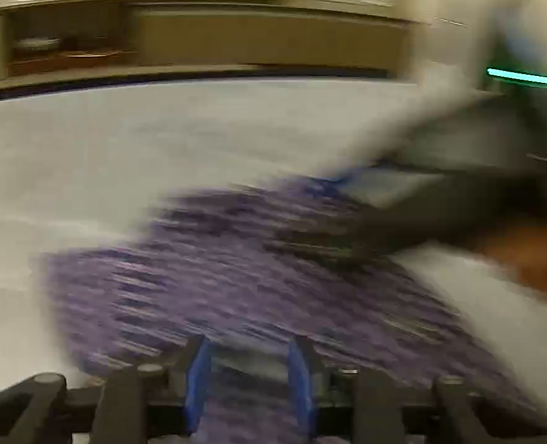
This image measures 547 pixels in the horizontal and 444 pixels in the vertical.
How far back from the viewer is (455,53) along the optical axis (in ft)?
5.978

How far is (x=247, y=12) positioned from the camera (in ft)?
4.923

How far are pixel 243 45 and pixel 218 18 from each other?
0.137 metres

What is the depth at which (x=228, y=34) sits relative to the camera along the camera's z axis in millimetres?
1527

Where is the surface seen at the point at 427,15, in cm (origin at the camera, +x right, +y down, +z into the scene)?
(66.1, -87.6, 176.4)

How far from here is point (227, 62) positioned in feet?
5.227

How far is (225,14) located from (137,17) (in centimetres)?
30.0

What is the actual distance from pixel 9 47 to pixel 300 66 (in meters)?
1.065

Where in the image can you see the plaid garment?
(222, 273)

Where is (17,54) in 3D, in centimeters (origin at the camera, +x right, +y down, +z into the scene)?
(-84.5, -57.2, 131.4)

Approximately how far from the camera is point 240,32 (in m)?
1.538

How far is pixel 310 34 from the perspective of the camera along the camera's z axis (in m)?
1.647

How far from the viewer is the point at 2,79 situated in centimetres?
125.8

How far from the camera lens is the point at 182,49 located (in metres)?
1.492
